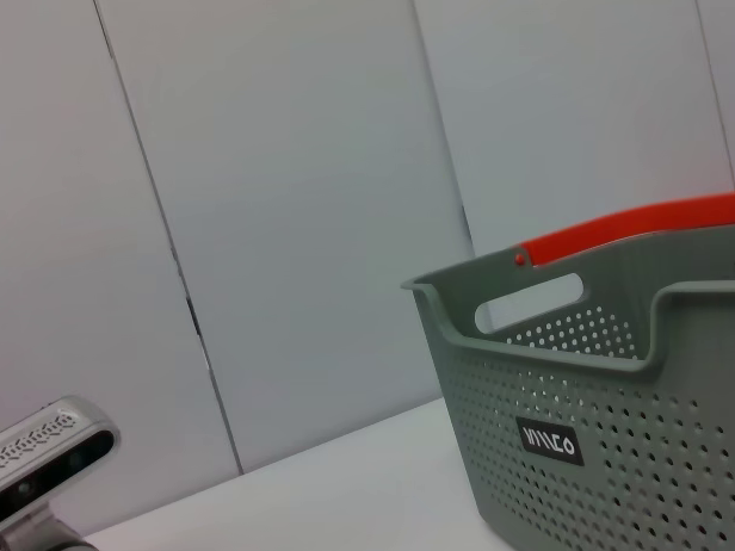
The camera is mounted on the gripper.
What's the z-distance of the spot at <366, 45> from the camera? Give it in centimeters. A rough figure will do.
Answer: 91
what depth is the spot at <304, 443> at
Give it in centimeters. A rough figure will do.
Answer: 89
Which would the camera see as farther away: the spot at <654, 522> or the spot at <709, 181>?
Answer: spot at <709, 181>
